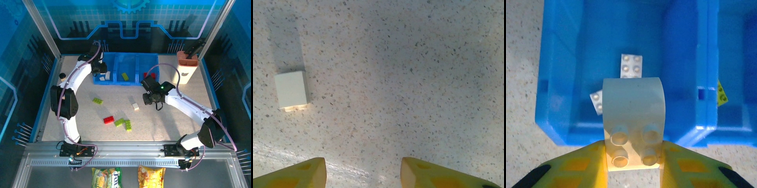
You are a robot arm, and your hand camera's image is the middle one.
the small white lego at pixel [291, 90] measured width - 34 millimeters.
the small white lego at pixel [291, 90] range from camera - 208 millimeters.
